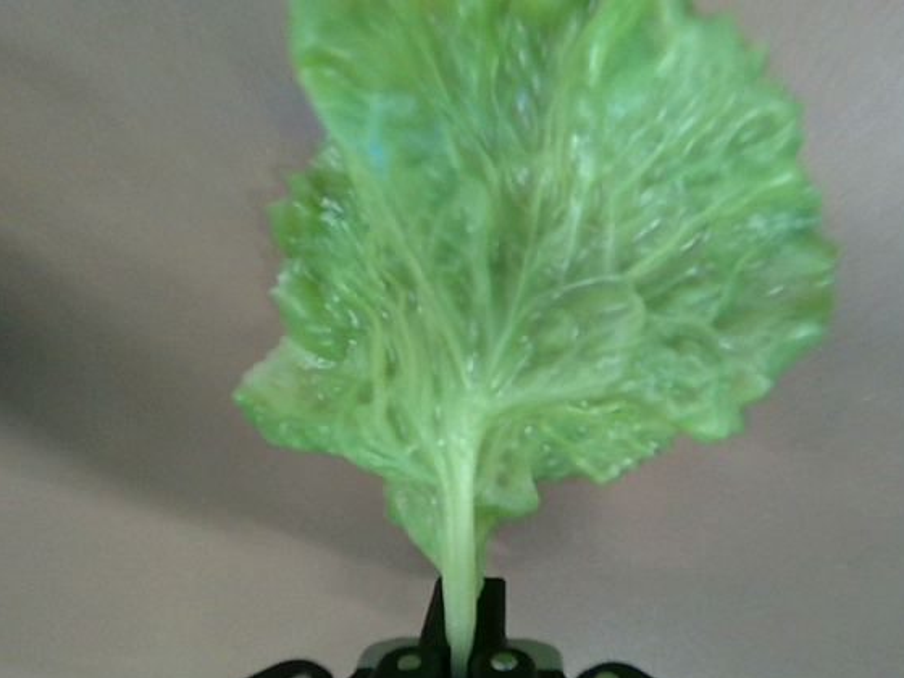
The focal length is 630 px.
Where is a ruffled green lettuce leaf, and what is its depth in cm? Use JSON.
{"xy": [544, 273], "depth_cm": 11.2}
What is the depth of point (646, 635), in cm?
18.0
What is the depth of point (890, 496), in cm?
15.0
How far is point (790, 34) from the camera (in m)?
0.11
